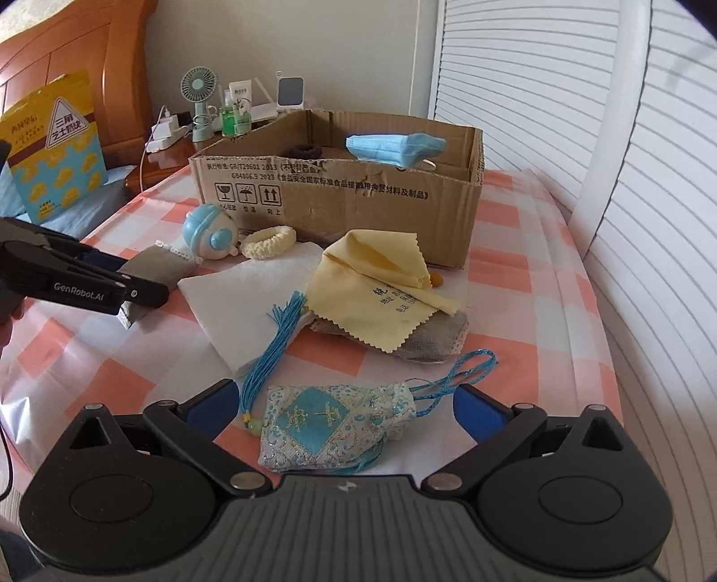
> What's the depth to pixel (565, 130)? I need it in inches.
I'd say 14.2 in.
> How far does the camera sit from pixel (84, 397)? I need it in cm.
I'd say 16.2 cm.
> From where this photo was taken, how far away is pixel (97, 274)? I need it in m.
Its depth is about 0.159 m.
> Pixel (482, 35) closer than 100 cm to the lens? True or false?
true
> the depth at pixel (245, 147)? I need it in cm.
I'd estimate 32.5 cm.
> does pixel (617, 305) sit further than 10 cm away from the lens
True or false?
true
